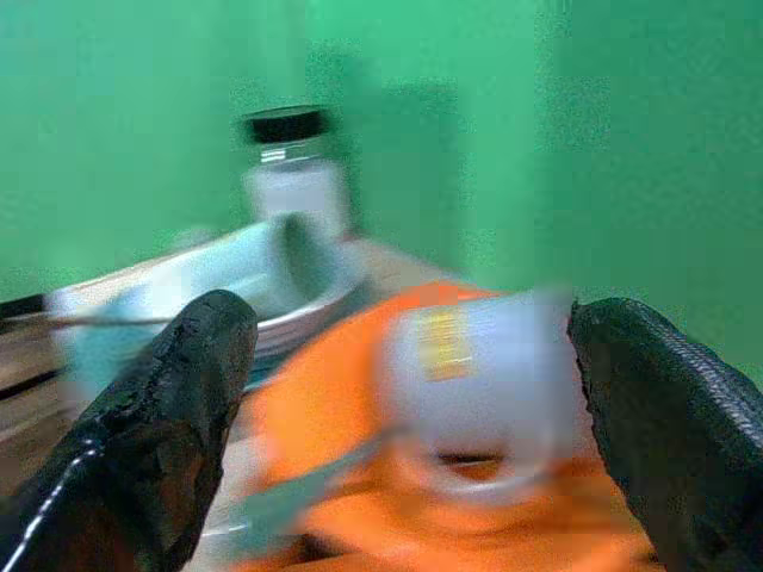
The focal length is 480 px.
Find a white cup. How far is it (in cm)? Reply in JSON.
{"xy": [481, 374], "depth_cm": 19.9}
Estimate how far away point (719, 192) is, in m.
0.244
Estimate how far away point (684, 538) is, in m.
0.068
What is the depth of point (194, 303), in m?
0.086
